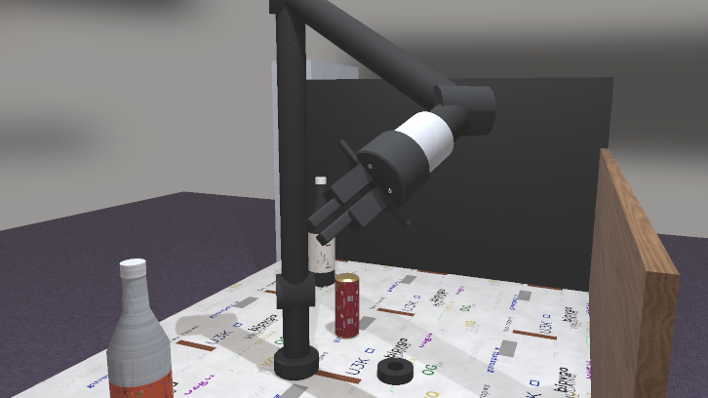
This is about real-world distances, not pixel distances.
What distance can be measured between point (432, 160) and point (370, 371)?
21.96 inches

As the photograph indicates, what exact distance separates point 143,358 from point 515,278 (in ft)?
3.704

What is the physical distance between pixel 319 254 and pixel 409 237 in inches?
13.36

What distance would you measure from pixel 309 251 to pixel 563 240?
0.717 m

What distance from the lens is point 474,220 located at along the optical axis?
1.537 metres

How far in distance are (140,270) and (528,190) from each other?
1.106 m

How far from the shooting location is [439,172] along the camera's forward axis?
5.106ft

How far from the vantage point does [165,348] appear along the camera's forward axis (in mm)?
689

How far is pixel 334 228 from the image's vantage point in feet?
1.669

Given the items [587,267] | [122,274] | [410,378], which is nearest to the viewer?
[122,274]

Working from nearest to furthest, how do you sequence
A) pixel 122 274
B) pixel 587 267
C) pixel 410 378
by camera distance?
pixel 122 274, pixel 410 378, pixel 587 267

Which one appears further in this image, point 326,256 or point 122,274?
point 326,256

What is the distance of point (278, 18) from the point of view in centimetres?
85.6

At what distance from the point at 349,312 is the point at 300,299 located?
0.656 feet

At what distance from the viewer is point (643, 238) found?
42.6 centimetres

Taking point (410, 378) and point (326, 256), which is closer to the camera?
point (410, 378)

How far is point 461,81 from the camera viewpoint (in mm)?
1483

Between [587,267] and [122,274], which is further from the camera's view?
[587,267]

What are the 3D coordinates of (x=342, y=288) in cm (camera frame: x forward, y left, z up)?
(110.3, 2.4, -19.0)

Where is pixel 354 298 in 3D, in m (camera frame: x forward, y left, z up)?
(1.111, -0.001, -0.212)

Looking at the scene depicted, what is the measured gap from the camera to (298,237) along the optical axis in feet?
3.039

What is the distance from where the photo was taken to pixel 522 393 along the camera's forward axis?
905mm

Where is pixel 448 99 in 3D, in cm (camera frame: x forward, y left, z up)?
(63.2, -11.6, 12.4)
